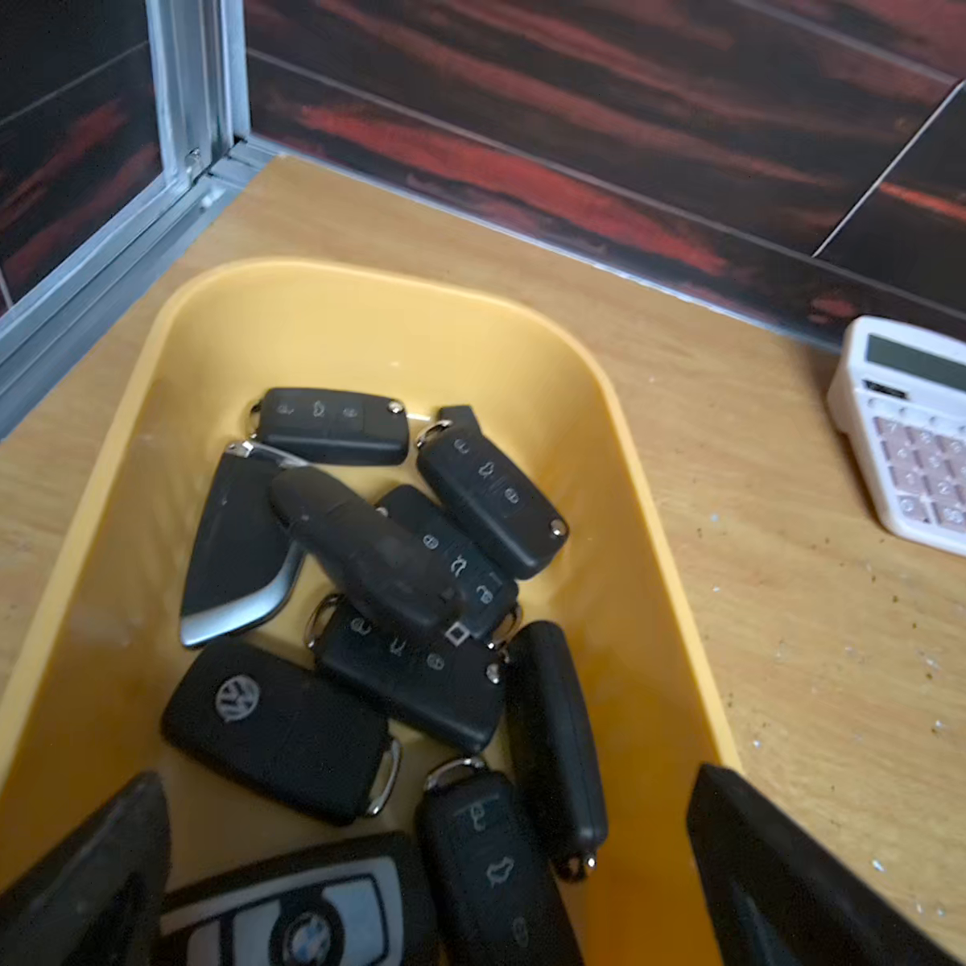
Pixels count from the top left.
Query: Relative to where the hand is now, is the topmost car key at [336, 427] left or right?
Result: For the topmost car key at [336, 427], it's left.
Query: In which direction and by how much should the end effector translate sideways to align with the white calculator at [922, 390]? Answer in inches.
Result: Something like 13 in right.
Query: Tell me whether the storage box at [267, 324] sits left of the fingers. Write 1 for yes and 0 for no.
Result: 1
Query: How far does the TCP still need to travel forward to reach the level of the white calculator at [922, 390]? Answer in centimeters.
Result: The white calculator at [922, 390] is 28 cm ahead.
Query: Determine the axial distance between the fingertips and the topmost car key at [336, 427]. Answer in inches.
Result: Around 6 in to go.
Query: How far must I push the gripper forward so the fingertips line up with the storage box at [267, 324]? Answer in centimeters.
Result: It's 16 cm.
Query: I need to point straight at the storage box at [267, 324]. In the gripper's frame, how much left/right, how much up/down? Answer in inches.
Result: You'd move 3 in left and 2 in up.
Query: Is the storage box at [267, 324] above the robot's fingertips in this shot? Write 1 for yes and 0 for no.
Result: 1.
